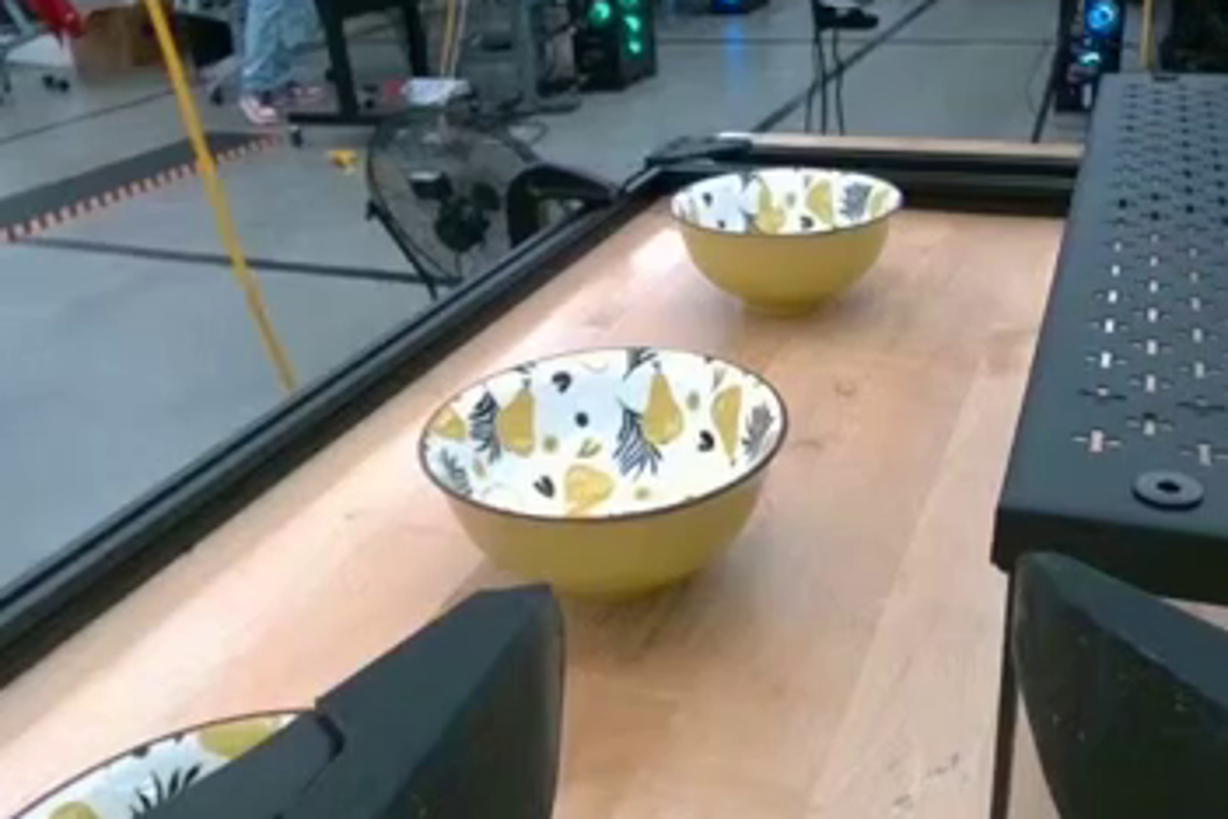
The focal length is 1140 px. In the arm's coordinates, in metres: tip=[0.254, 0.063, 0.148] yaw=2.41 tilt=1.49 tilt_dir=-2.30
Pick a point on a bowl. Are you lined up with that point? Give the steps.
Bowl: pixel (600, 453)
Going straight down, the gripper lands: below the image
Offset right in the image ≈ -0.046 m
Offset up in the image ≈ 0.296 m
Image right, in the arm's axes = (cos(yaw), sin(yaw)) = (cos(2.41), sin(2.41)) = (-0.744, 0.668)
Image up, in the arm's axes = (-sin(yaw), cos(yaw)) = (-0.668, -0.744)
Move = offset right · image right + offset up · image up = -0.046 · (-0.744, 0.668) + 0.296 · (-0.668, -0.744) = (-0.164, -0.251) m
Goal = tip + move = (0.254, 0.063) + (-0.164, -0.251) = (0.090, -0.188) m
Length of the move = √((-0.164)² + (-0.251)²) = 0.300 m
Lined up (within 0.02 m)? 0.300 ≥ 0.02, so no
